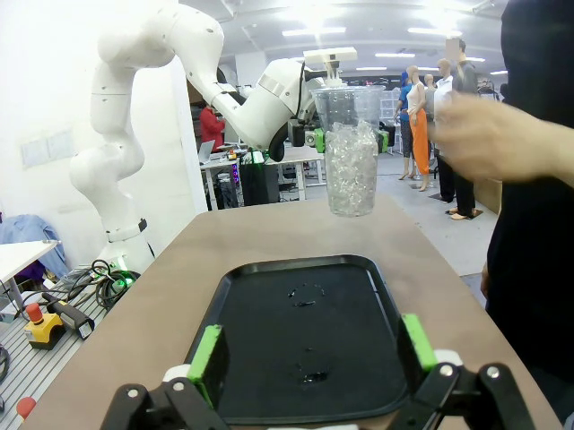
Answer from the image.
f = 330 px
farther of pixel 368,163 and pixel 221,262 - Pixel 221,262.
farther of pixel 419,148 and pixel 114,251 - Pixel 419,148.
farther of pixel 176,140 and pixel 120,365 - Pixel 176,140.
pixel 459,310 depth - 370 mm.
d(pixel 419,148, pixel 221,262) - 3997 mm.
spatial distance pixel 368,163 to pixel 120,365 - 398 mm.
